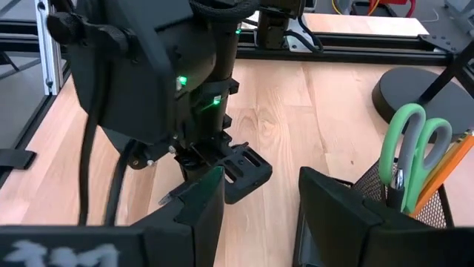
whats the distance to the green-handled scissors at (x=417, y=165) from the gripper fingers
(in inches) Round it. 7 in.
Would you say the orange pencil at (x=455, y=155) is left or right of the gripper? Right.
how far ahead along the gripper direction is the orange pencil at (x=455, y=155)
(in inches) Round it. 4 in.
